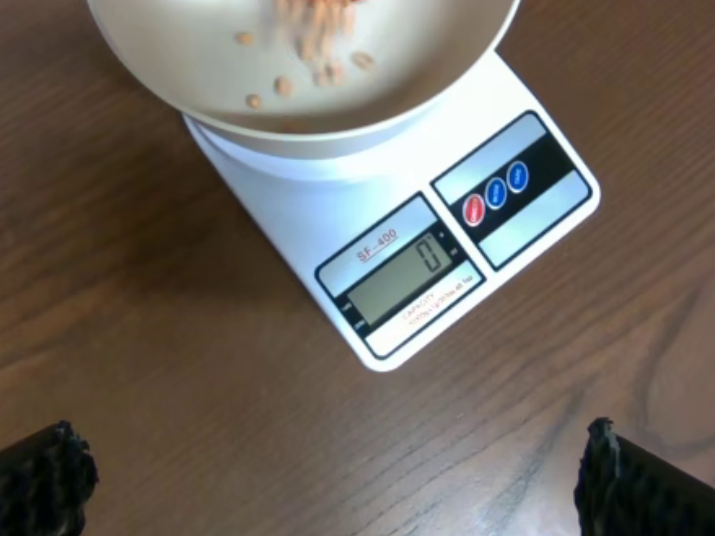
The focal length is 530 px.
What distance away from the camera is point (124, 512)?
251 millimetres

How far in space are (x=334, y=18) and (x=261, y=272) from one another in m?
0.130

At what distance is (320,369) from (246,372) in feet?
0.122

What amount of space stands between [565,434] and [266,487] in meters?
0.152

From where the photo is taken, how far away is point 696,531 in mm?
70

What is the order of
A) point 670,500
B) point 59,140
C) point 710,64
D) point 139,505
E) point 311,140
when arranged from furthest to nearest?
1. point 710,64
2. point 59,140
3. point 139,505
4. point 311,140
5. point 670,500

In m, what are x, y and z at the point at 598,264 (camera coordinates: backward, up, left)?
(-0.283, 0.002, -0.127)

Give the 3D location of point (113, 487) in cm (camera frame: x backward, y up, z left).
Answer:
(-25.3, -10.8, 12.0)

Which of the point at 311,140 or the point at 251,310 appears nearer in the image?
the point at 311,140

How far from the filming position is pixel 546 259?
28.2cm

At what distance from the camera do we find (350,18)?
25.6 centimetres

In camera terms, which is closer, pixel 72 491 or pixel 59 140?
pixel 72 491

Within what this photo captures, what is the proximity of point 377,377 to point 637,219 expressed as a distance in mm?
164

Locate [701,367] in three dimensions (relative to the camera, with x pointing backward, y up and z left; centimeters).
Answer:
(-27.6, -5.1, -17.7)

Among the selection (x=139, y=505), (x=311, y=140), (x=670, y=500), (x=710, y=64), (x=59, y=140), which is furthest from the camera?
(x=710, y=64)

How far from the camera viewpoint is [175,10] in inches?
9.57

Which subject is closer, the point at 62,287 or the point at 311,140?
the point at 311,140

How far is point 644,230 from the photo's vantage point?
288 mm

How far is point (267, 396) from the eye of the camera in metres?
0.264

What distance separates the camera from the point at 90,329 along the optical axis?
265mm

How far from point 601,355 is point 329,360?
14.0 cm

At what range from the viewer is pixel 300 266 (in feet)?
0.837

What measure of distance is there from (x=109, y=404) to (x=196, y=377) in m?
0.045
